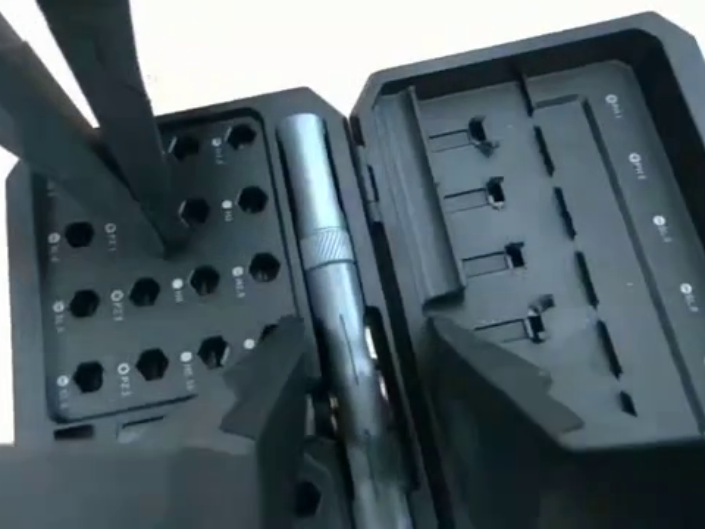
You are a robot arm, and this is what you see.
Query: Does point 594,334 appear deeper in the image than point 213,391? Answer yes or no.
Result: Yes
Query: what is distance of point 341,84 to the camera
Result: 12.7 cm
Query: How far is point 453,65 from where the picture was taken?
Result: 11.6 cm
Query: Can you tell if point 535,150 is more than 9 cm away from the camera? Answer yes or no.
Result: Yes
Query: Point 470,147 and point 37,360: which is further from the camera?
Result: Point 470,147
Query: What's the as-the-crow-flies distance from point 37,360 to point 535,150?
Result: 12.5 cm
